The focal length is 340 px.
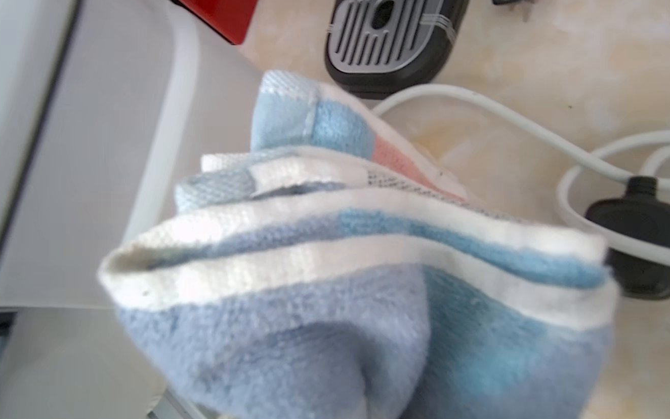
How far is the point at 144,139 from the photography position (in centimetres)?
13.2

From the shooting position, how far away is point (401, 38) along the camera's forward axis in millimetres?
277

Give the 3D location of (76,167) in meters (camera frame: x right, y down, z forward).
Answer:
(-0.086, -0.013, 0.117)

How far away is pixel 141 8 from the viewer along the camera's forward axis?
0.427ft

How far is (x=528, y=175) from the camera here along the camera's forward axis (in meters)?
0.226

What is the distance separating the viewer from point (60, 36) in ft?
0.358

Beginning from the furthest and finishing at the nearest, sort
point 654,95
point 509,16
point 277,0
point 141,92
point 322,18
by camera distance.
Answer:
point 277,0, point 322,18, point 509,16, point 654,95, point 141,92

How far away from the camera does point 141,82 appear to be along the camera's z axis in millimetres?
130

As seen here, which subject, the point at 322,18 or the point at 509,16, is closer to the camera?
the point at 509,16

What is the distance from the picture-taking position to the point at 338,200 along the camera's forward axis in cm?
6.9

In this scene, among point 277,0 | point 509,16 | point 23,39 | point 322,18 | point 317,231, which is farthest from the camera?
point 277,0

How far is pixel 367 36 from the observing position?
11.74 inches

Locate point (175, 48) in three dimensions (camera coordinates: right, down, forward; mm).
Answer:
(-63, -59, 139)

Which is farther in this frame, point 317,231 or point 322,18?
point 322,18

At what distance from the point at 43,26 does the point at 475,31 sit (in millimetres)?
270

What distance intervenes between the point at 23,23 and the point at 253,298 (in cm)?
10.8

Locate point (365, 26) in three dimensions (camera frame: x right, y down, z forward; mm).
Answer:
(27, -148, 300)

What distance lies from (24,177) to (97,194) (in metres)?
0.020

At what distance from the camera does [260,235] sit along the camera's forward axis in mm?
64

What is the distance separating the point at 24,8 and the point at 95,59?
2.0 cm

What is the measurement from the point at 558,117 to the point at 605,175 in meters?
0.047

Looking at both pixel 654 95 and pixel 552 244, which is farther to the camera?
pixel 654 95
